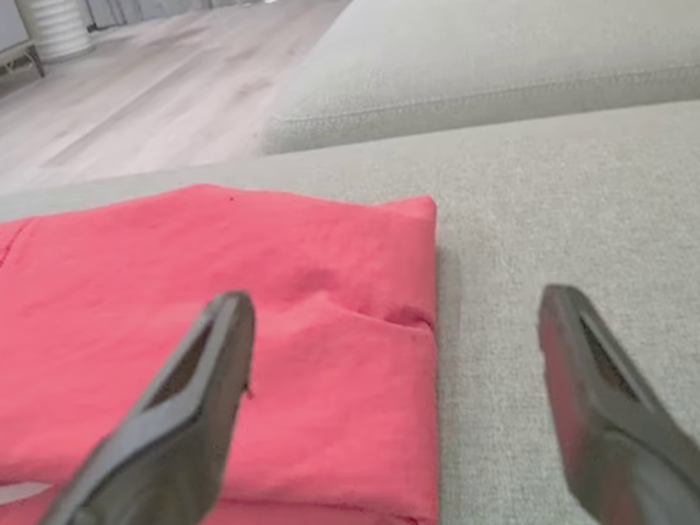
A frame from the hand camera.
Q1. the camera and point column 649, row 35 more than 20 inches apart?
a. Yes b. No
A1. a

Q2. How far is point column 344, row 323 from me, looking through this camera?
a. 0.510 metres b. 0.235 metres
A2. b

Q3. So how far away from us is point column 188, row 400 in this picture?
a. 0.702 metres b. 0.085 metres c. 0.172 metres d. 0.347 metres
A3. b

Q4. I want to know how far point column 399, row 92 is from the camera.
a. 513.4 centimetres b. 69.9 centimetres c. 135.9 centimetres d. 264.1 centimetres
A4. b

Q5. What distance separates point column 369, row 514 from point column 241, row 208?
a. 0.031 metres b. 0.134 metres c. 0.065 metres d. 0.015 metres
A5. b

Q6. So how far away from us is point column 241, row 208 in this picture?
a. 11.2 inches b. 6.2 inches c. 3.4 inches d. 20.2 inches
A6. a

